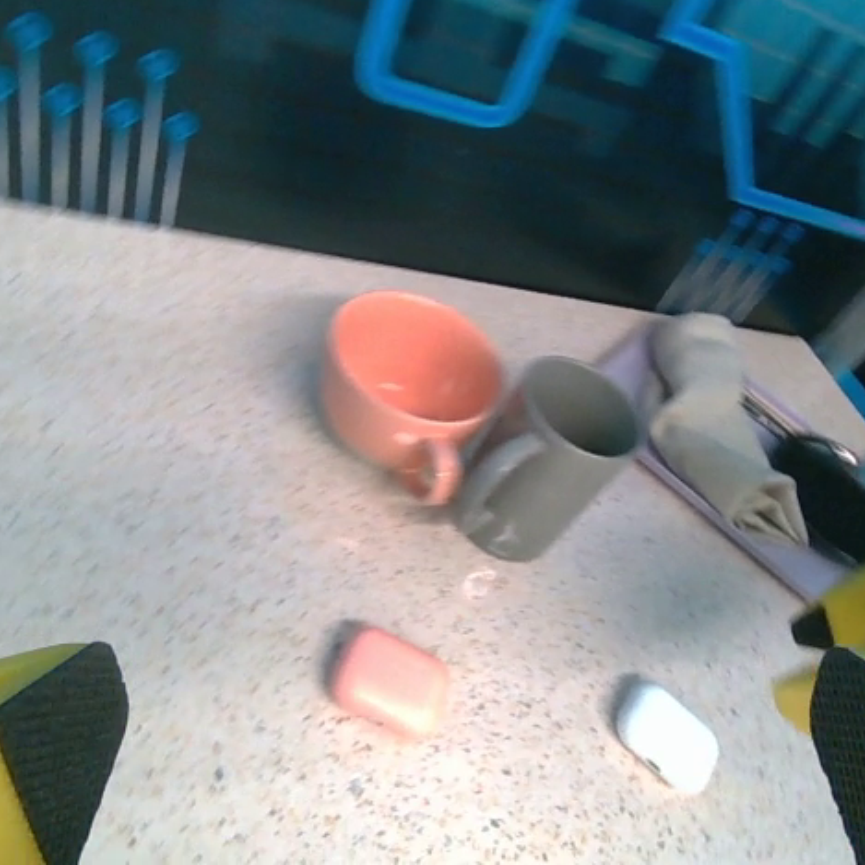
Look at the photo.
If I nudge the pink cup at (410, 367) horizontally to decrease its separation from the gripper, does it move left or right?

right

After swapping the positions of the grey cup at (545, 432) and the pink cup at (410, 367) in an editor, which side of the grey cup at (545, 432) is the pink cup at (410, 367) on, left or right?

right

